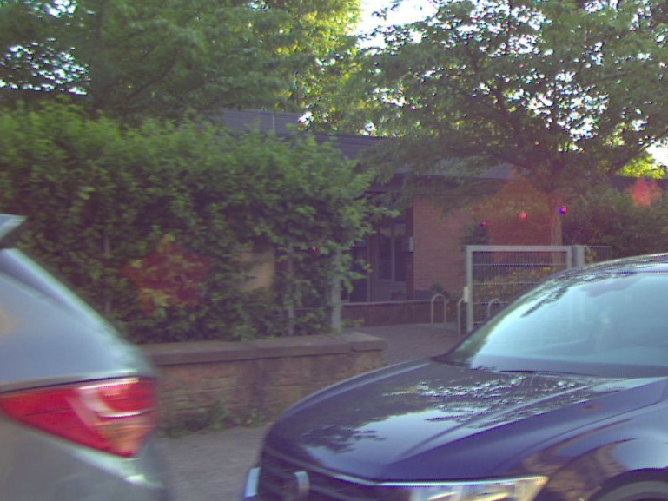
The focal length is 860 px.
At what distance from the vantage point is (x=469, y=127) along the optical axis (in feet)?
45.1

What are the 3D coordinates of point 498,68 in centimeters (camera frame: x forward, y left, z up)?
(1233, -242, 257)

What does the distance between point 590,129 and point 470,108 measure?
200 cm

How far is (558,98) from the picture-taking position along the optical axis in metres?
13.5

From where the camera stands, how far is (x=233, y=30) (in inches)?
406

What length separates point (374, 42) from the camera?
12.5 metres

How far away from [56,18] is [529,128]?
7242 mm

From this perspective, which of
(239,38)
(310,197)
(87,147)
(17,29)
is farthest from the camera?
(239,38)

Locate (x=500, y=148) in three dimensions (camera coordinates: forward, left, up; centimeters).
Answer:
(1468, -292, 170)

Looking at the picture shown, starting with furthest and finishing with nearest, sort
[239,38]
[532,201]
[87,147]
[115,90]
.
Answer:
[532,201], [239,38], [115,90], [87,147]

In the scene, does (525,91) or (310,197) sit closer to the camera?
(310,197)

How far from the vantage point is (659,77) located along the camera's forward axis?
1241 cm

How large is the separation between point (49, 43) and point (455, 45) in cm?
555

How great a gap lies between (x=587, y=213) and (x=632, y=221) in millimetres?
1782

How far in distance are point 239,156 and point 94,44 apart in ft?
11.2

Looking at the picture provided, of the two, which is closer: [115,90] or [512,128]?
[115,90]

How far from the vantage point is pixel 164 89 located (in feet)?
41.4

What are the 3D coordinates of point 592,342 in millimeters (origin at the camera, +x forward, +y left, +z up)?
(4588, -1415, -483)

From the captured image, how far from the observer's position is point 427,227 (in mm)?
20668

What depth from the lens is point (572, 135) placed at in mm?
13636

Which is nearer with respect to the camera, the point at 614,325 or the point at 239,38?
the point at 614,325

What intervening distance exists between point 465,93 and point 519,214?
13.4 ft

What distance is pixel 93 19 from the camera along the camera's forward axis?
9372 mm
